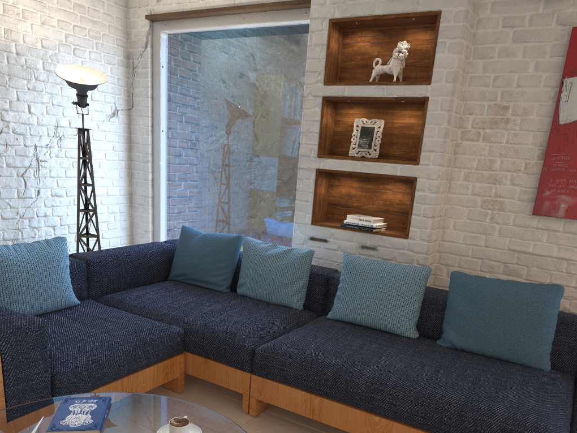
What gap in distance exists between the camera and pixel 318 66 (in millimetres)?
3332

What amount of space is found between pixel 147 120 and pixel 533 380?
354 centimetres

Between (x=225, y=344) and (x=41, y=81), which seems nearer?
(x=225, y=344)

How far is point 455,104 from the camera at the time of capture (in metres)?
2.97

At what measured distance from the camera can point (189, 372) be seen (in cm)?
266

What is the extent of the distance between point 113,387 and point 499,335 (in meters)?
1.89

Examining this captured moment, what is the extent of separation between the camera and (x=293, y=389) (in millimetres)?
2307

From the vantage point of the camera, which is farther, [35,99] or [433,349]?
[35,99]

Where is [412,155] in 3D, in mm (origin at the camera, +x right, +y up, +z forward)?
(778, 369, 3215)

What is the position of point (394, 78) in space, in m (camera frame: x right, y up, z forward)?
(0.63, 0.80, 3.11)

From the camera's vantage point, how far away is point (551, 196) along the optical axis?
2790mm

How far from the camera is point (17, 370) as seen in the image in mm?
1802

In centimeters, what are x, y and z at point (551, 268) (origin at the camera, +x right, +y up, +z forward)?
(151, -30, 282)

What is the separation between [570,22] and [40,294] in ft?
10.1

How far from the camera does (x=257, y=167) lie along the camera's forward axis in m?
3.94

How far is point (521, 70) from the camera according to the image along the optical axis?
289 centimetres

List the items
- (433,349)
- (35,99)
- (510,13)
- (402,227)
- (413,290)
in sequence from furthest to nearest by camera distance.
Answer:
(35,99) > (402,227) > (510,13) > (413,290) > (433,349)

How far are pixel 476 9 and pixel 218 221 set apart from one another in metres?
2.32

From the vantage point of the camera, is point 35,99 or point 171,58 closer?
point 35,99

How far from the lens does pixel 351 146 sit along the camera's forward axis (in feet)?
10.8

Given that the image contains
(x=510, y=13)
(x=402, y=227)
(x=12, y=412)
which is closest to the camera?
(x=12, y=412)

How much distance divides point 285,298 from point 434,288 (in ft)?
2.93

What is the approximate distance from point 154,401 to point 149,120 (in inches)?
121
